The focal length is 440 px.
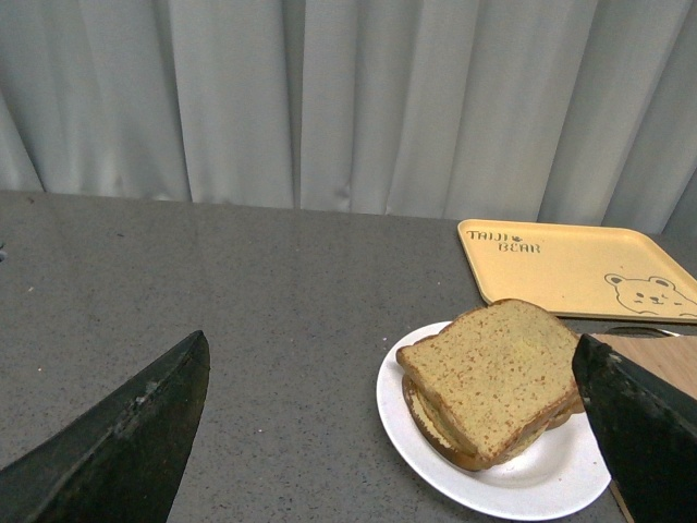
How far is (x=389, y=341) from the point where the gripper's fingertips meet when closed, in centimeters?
38.3

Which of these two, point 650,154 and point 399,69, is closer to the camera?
point 399,69

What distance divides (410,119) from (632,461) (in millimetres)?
610

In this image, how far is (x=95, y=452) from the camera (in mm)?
63

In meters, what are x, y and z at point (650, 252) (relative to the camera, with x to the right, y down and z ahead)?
(0.480, -0.025, 0.683)

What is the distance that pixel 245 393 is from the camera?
409 mm

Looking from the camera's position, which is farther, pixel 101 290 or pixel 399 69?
pixel 399 69

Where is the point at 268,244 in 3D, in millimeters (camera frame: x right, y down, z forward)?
(-118, -35, 646)

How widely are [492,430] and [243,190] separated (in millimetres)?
555

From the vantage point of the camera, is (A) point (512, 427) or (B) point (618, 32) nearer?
(A) point (512, 427)

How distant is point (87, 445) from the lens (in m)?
0.06

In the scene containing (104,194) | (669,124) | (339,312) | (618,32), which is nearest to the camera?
(339,312)

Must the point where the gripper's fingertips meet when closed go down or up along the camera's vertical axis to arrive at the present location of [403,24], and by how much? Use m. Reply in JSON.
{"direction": "up", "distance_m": 0.342}

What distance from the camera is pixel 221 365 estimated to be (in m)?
0.44

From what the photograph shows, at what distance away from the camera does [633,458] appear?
0.263ft

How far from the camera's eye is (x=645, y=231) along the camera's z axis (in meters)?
0.74

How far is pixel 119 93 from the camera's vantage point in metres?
0.64

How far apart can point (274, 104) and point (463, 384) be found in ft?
1.59

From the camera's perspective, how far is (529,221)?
0.72 meters

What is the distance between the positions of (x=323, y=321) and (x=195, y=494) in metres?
0.23

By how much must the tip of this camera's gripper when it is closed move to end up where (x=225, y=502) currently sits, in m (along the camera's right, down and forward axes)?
(-0.101, 0.157, 0.221)

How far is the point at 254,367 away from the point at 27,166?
0.60 meters

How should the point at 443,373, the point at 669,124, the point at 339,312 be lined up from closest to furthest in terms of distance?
1. the point at 443,373
2. the point at 339,312
3. the point at 669,124

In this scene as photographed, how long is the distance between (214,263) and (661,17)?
66.7cm

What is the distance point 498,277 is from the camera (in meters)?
0.60

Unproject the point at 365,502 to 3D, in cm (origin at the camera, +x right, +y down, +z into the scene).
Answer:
(1.3, 17.9, 32.9)

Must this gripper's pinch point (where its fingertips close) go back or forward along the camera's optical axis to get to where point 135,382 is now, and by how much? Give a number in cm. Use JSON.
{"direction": "back", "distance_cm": 2.4}
